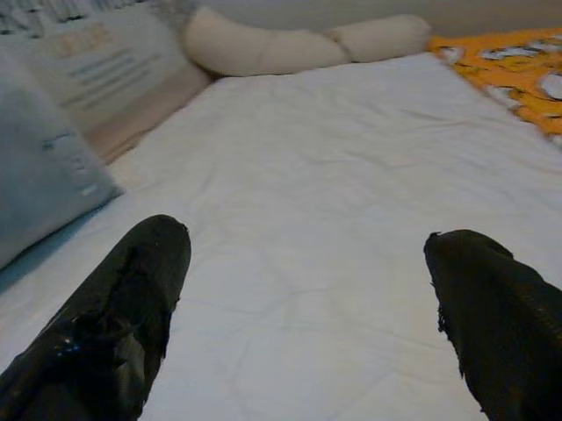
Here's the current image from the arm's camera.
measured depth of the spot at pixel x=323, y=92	885 mm
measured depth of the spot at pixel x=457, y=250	89 mm
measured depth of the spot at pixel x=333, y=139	641 mm
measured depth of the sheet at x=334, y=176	528 mm
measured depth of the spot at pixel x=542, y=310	63 mm
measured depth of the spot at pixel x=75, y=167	490 mm
